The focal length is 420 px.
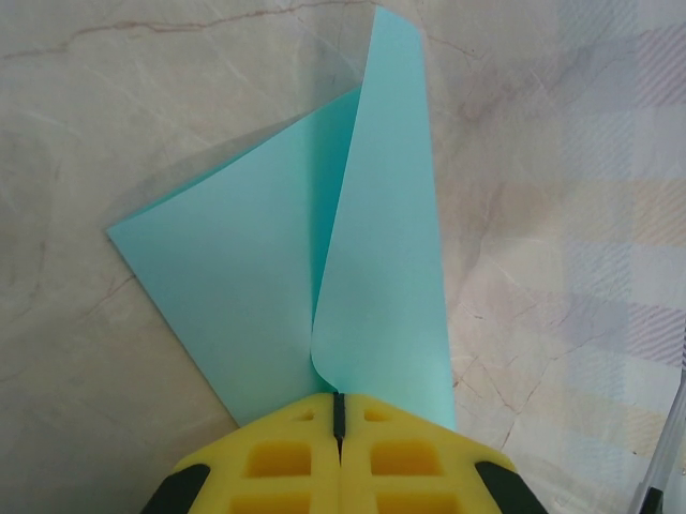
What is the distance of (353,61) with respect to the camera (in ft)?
0.299

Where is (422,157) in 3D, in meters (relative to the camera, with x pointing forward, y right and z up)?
(0.107, 0.022, 0.025)

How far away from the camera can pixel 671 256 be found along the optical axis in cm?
38.9

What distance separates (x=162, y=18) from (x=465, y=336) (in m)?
0.118

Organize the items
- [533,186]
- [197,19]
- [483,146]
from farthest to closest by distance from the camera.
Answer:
1. [533,186]
2. [483,146]
3. [197,19]

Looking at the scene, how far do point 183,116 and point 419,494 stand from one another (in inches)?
2.59

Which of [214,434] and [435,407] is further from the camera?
[435,407]

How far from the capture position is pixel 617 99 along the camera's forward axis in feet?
0.743

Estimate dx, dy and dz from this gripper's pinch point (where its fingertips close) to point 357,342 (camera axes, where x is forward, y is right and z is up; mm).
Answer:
(2, 4, 16)

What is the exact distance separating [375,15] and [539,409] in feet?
0.581

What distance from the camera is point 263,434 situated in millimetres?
70

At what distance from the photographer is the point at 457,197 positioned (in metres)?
0.125

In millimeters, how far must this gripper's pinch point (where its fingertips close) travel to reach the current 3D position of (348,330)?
19

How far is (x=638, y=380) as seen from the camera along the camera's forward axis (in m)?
0.340

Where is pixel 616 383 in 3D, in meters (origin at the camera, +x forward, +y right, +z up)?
(0.288, 0.193, -0.087)

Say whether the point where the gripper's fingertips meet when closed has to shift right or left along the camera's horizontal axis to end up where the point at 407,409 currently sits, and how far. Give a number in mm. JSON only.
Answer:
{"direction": "right", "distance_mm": 18}

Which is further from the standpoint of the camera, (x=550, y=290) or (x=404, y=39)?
(x=550, y=290)

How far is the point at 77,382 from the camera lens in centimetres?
6.0

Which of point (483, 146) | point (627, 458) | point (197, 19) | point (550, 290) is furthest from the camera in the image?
point (627, 458)

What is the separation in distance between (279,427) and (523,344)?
0.426 feet

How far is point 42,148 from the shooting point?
0.180ft

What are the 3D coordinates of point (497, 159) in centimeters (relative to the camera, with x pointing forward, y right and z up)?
(14.0, 5.4, 3.3)

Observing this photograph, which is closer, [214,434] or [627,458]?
[214,434]

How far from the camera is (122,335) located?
0.210 feet

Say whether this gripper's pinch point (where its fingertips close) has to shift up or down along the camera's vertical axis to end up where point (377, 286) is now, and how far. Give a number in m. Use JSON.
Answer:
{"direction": "up", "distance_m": 0.029}

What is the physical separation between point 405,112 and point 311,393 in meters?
0.069

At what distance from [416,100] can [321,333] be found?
6.2 cm
